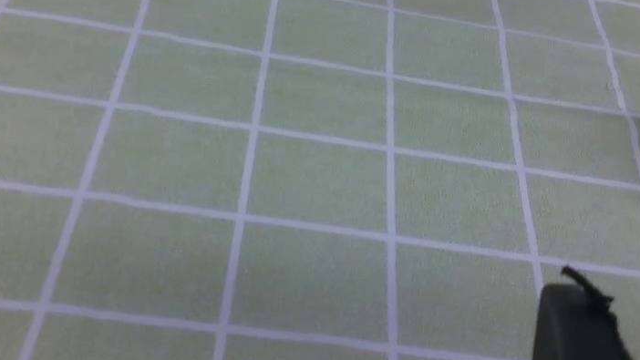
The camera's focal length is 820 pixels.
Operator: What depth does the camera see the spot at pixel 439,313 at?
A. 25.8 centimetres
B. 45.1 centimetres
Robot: A
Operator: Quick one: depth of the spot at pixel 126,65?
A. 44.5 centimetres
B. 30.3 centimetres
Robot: B
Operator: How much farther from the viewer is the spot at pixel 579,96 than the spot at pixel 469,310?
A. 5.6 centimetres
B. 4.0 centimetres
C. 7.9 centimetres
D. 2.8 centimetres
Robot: C
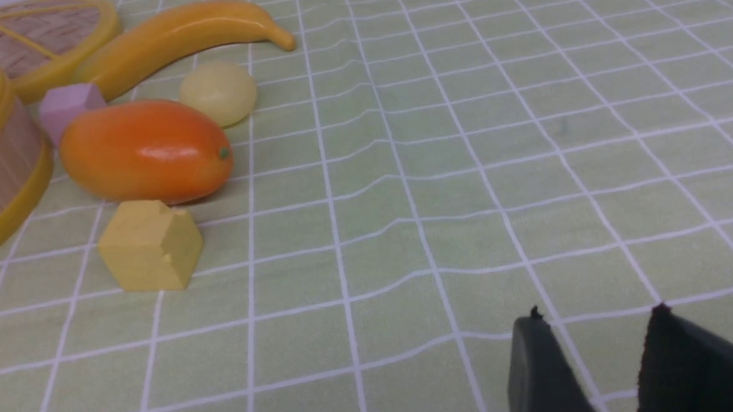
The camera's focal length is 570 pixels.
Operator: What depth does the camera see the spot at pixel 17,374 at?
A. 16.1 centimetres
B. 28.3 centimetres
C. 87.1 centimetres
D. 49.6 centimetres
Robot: B
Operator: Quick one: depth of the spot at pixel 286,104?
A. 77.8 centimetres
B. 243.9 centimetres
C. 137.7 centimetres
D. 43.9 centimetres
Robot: D
